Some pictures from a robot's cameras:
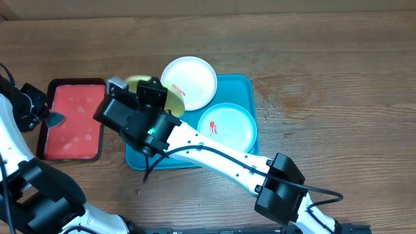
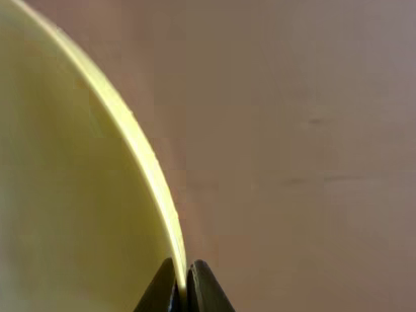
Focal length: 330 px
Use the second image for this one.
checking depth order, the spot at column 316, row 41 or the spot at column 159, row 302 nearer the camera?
the spot at column 159, row 302
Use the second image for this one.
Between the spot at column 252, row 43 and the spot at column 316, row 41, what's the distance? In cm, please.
5.6 cm
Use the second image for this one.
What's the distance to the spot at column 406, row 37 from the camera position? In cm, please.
29.1 cm
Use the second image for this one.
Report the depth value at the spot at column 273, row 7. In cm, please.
29.5 cm
